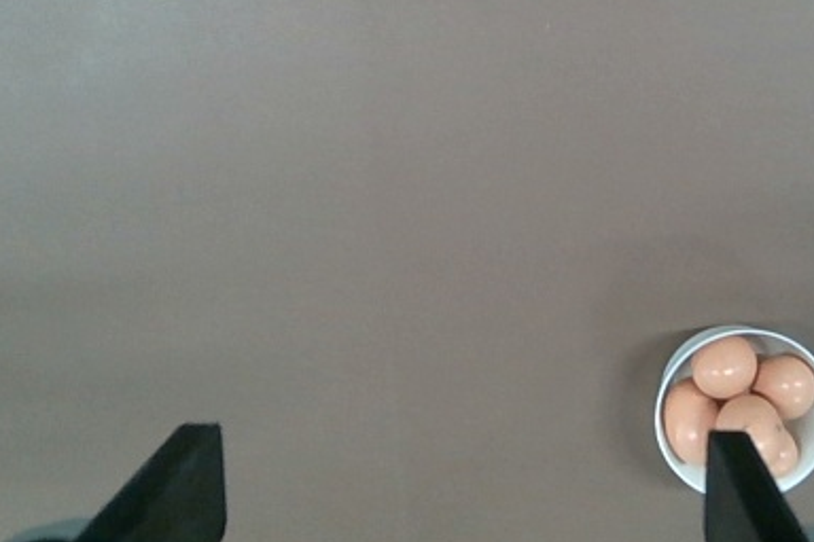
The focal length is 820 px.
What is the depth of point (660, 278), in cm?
56.3
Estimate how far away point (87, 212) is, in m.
0.559
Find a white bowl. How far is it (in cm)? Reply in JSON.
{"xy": [810, 430], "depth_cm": 53.5}
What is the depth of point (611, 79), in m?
0.548
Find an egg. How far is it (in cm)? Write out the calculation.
Location: (726, 363)
Edge pixels: (695, 383), (756, 353)
Size in the image = sqrt((756 - 695)^2 + (383 - 353)^2) = 68 px
True size: about 4.3 cm
Depth = focal length * true size / size in the image = 820 * 4.3 / 68 = 51.9 cm
